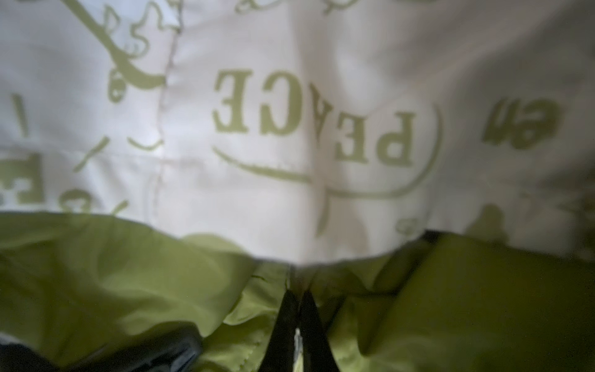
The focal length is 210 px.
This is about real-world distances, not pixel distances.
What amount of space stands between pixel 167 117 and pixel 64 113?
0.04 meters

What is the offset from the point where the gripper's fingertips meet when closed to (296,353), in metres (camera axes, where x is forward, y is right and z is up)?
(0.002, 0.000, -0.022)

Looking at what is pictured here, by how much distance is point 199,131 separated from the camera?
6.4 cm

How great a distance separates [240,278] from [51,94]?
0.304 ft

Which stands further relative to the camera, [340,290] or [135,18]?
[340,290]

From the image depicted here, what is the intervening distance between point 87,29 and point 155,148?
4.5cm

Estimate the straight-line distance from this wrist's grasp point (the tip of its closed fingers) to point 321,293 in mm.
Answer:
13

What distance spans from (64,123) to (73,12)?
0.107 ft

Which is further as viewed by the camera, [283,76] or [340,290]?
[340,290]

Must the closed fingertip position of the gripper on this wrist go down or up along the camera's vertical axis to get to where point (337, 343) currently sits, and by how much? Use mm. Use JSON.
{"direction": "down", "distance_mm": 22}

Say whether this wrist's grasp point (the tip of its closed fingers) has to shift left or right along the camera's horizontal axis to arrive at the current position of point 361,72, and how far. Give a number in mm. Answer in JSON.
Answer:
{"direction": "right", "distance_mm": 20}

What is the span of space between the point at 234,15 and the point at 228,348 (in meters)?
0.14

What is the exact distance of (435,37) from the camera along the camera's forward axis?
65 mm

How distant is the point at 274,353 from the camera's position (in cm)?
6.2

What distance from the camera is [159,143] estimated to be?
66 millimetres

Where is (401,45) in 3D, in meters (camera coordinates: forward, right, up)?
(0.065, 0.033, 0.041)

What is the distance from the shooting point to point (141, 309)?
0.09 meters

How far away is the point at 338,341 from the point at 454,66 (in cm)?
11.6

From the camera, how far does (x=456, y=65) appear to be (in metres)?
0.07

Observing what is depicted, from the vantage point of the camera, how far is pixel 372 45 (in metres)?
0.07

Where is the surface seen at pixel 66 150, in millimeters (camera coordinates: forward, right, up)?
(70, -77, 11)

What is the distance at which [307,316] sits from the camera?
3.04 inches

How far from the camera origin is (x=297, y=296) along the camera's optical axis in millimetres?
96

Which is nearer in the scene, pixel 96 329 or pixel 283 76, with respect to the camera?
pixel 283 76

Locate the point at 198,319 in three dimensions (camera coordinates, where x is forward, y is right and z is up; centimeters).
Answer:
(9.7, -4.6, -5.8)
